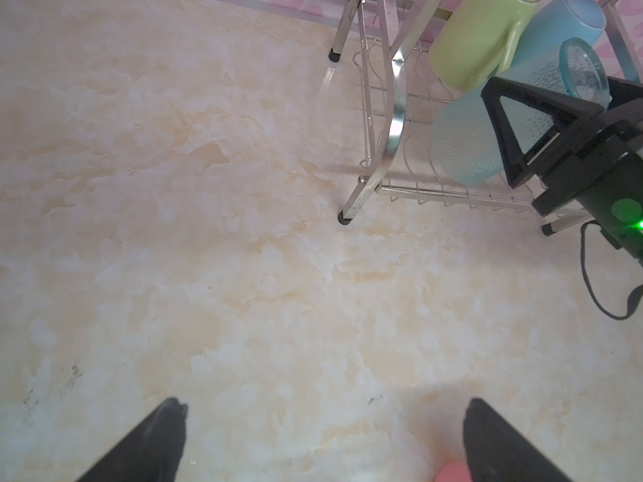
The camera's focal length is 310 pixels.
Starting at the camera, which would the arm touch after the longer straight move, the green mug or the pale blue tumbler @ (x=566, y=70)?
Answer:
the green mug
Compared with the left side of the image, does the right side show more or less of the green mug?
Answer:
more
